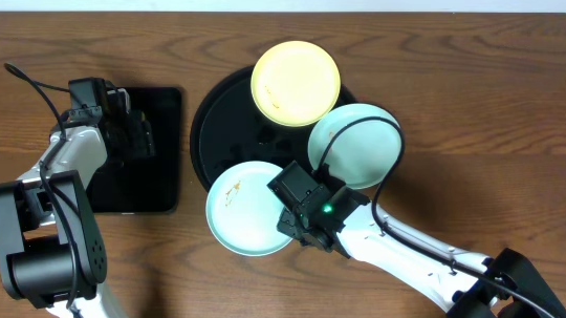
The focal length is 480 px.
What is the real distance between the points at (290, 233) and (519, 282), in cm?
39.4
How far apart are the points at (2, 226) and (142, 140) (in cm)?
40.0
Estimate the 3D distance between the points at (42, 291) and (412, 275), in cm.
39.0
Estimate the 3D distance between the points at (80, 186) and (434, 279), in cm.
37.9
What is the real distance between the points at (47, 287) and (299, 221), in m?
0.384
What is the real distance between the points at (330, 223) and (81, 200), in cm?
29.5
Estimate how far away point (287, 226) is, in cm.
78.6
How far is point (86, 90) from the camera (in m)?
0.744
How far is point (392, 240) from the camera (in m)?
0.534
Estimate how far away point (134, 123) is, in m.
0.866
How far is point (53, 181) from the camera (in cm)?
49.6
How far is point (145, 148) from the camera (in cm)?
86.7
